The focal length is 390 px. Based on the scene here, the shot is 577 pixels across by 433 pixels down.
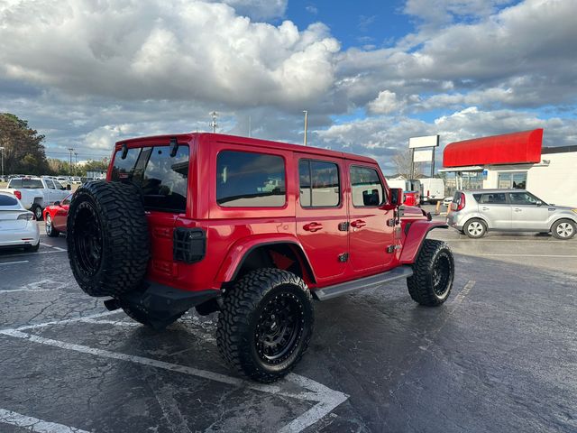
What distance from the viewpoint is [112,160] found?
14.0 feet

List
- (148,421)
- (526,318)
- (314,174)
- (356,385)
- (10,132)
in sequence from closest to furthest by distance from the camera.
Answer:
1. (148,421)
2. (356,385)
3. (314,174)
4. (526,318)
5. (10,132)

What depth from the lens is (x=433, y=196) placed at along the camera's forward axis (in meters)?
32.0

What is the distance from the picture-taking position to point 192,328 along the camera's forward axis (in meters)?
4.46

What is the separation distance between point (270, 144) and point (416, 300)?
3293 millimetres

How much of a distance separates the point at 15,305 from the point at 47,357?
79.3 inches

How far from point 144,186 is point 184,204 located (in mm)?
753

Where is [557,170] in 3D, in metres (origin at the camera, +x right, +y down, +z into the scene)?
(15.64, -2.70, 22.61)

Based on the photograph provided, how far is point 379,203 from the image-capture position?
4770mm

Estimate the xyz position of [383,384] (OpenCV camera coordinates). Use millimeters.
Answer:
(797, 1408, 3258)

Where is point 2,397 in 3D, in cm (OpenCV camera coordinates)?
(-218, 138, 296)

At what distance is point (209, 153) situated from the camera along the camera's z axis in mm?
3137

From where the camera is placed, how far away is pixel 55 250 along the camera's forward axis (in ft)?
30.2

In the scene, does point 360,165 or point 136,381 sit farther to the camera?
point 360,165

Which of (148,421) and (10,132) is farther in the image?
(10,132)

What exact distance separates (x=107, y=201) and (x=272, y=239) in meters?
1.37

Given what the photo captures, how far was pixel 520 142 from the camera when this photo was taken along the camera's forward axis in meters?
23.5

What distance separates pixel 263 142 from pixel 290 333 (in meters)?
1.75

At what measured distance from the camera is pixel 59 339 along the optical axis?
4082 mm

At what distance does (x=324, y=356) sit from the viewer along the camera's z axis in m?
3.79

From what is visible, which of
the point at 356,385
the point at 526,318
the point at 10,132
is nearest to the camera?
the point at 356,385

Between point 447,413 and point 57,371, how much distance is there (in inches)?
127

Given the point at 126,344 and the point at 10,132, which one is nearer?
the point at 126,344
